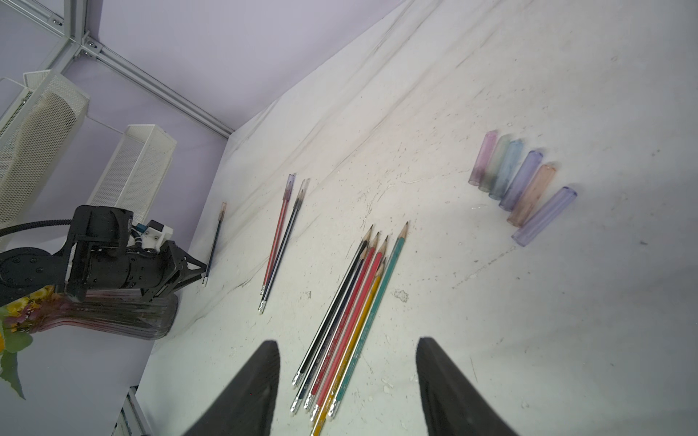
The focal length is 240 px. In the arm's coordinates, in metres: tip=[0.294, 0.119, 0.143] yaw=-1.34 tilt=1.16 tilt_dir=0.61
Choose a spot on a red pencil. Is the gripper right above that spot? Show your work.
Red pencil: pixel (292, 176)
Where the gripper would land: (459, 364)
Error right in the picture ≈ -0.221 m
Error up in the picture ≈ 0.271 m
Picture right, in the arm's axes = (cos(yaw), sin(yaw)) = (cos(-1.34), sin(-1.34)) = (0.229, -0.973)
Picture up, in the arm's axes = (-sin(yaw), cos(yaw)) = (0.973, 0.229)
Move = error right × picture right + error up × picture up = -0.221 × (0.229, -0.973) + 0.271 × (0.973, 0.229) = (0.213, 0.277) m
Goal = tip + move = (0.294, 0.119) + (0.213, 0.277) = (0.507, 0.396) m
Length of the move = √(0.213² + 0.277²) = 0.349 m
Lined up (within 0.02 m)? 0.349 ≥ 0.02, so no
